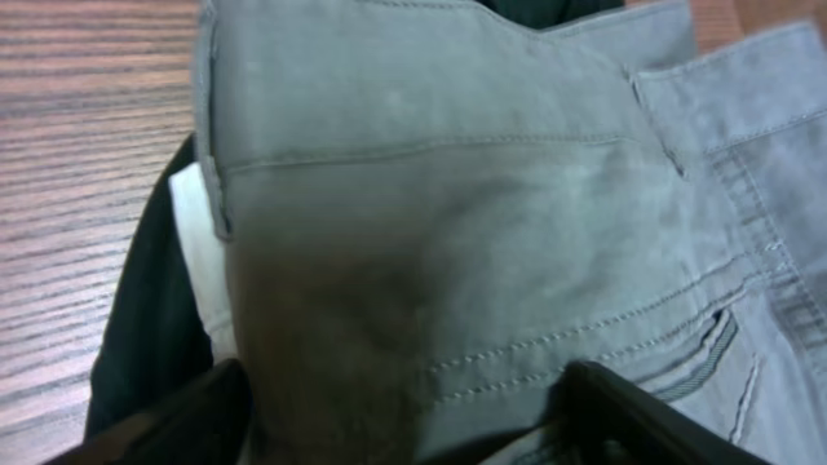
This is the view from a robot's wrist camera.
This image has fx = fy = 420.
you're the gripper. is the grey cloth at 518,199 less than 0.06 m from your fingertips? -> Yes.
